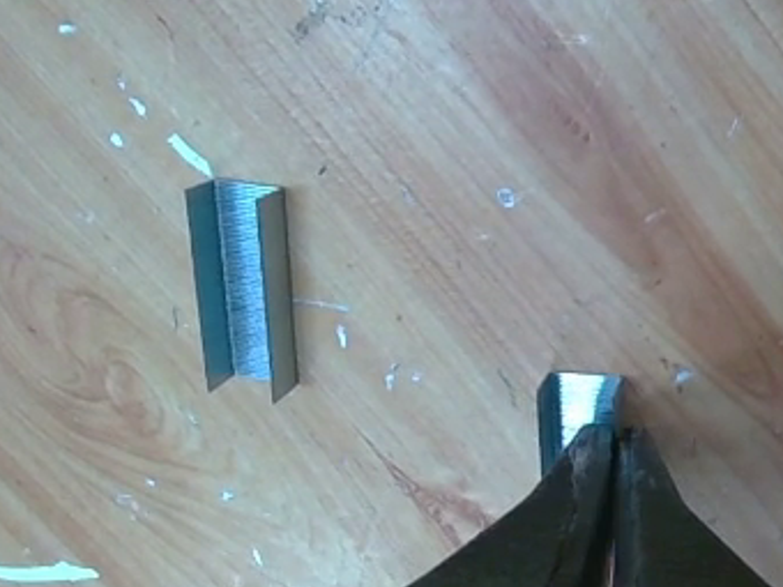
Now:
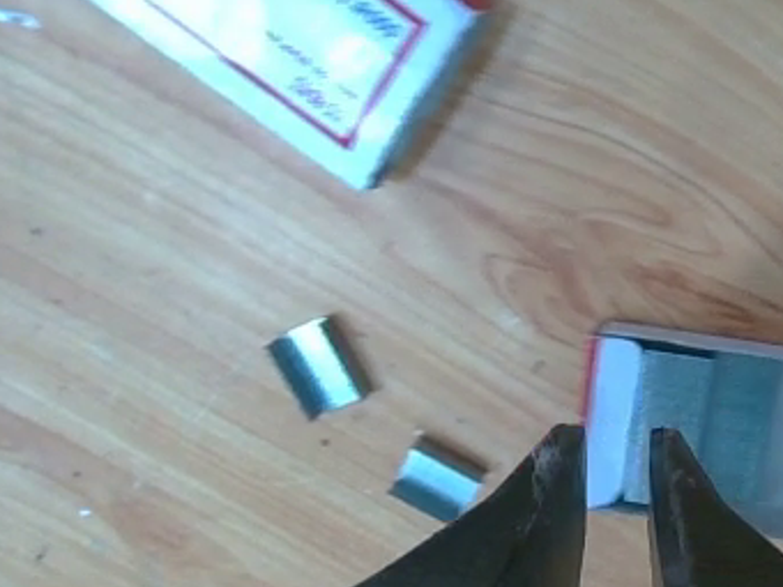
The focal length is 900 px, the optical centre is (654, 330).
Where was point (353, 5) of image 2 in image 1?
out of view
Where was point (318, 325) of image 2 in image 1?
out of view
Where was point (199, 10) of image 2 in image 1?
out of view
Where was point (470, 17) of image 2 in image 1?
out of view
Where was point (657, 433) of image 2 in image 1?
on the gripper
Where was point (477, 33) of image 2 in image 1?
out of view
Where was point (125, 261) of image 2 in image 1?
out of view
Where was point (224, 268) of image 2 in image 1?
out of view
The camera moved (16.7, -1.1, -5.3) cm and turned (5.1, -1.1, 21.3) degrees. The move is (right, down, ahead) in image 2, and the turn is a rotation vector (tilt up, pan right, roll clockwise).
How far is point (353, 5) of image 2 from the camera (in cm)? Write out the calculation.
Match in image 1: out of view, so can't triangulate
Depth by eye: about 14.8 cm
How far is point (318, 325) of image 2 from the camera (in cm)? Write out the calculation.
Match in image 1: out of view, so can't triangulate
Depth by eye: about 18.0 cm
